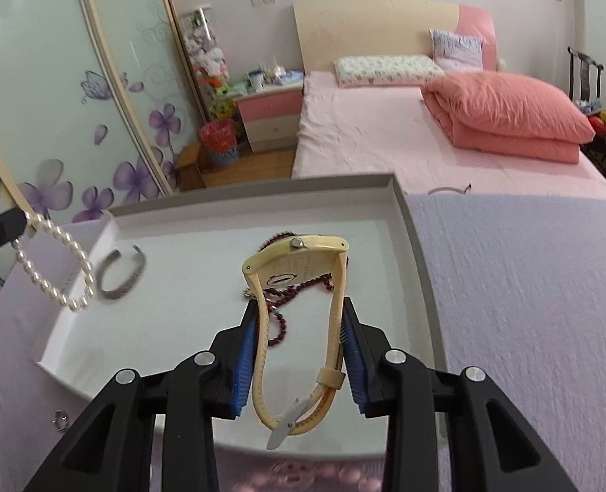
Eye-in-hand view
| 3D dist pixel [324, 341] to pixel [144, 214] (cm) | 23.9 |
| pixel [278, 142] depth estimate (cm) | 179.6 |
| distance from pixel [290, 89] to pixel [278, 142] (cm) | 40.3 |
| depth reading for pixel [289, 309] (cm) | 18.5 |
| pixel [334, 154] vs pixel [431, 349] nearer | pixel [431, 349] |
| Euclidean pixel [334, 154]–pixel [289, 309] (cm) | 78.3 |
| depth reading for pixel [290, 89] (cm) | 150.4 |
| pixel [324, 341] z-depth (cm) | 16.5 |
